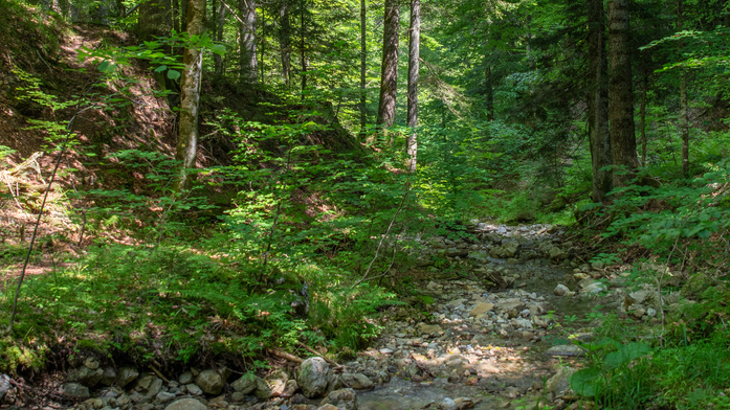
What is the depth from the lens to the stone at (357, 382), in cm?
495.3
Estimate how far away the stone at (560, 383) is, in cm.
446.9
